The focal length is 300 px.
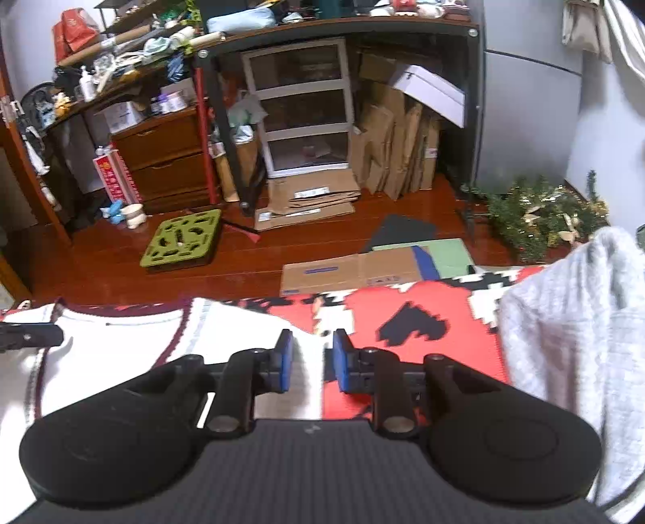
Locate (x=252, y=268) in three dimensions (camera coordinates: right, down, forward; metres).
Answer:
(-0.194, 0.014, 0.976)

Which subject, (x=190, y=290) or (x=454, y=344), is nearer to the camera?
(x=454, y=344)

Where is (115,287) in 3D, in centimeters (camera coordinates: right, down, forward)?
(-79.7, 9.8, 103.1)

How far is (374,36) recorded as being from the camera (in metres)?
0.965

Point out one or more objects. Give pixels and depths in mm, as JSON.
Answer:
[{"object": "blanket", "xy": [424, 306], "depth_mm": 172}, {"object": "grey knit garment", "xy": [564, 333], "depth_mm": 100}]

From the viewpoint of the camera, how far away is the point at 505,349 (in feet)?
0.443

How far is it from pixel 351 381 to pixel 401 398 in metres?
0.028

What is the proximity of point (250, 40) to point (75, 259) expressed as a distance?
139.5 cm

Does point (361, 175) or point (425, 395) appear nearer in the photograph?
point (425, 395)

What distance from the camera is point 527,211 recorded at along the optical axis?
839 millimetres

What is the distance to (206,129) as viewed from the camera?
105.3 cm

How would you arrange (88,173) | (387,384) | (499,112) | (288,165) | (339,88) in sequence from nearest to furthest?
1. (387,384)
2. (499,112)
3. (339,88)
4. (288,165)
5. (88,173)

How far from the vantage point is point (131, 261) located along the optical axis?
3.757ft

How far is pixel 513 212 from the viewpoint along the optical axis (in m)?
0.849

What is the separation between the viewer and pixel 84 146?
4.811 ft

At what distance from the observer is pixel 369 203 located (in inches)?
45.40

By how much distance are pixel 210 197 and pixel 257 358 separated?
125.8 centimetres

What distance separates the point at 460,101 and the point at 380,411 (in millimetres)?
1155
